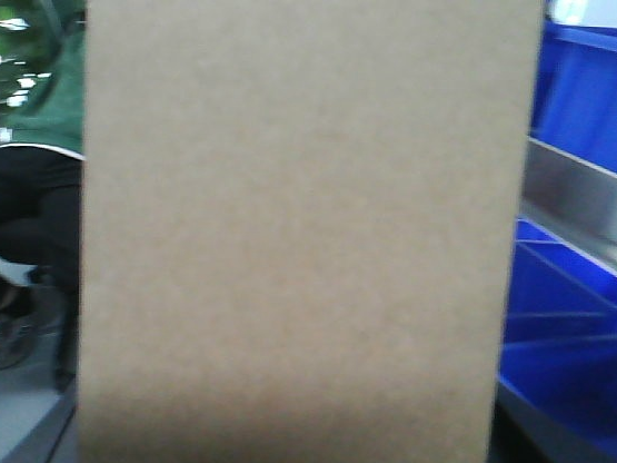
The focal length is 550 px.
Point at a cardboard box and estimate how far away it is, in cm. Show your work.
Pixel: (302, 267)
Opposite edges: (82, 260), (508, 272)
Span in pixels = sqrt((508 - 82)**2 + (272 - 260)**2) = 426 px
Actual span ~ 5.4 cm
Distance = focal length * actual span / span in pixels = 550 * 5.4 / 426 = 7.0 cm
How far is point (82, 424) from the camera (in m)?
0.072
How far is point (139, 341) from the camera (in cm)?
7.1
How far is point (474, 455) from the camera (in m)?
0.073
